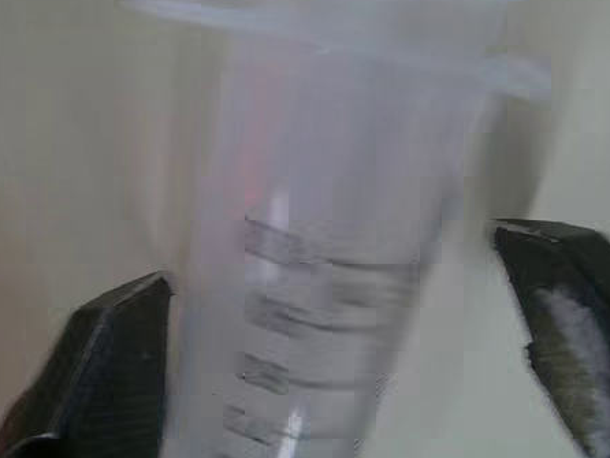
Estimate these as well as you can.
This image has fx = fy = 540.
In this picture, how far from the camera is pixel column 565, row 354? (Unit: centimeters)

Estimated at 7.8 centimeters.

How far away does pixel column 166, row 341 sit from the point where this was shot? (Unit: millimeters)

85 millimeters from the camera.

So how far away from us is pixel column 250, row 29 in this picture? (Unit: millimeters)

Estimated at 75 millimeters.

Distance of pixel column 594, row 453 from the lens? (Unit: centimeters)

It's roughly 7.3 centimeters from the lens.

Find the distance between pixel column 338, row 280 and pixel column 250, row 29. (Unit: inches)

Just about 1.5 inches.

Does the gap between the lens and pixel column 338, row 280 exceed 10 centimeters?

no

